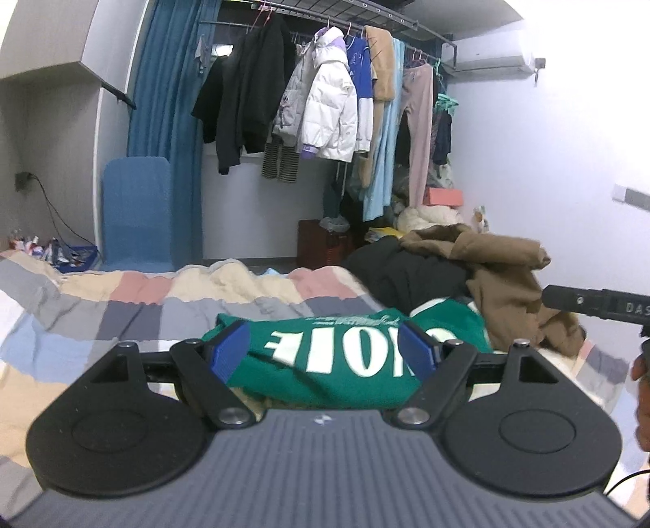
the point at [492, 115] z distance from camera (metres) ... 2.08
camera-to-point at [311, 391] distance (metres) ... 0.39
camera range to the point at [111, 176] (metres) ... 1.29
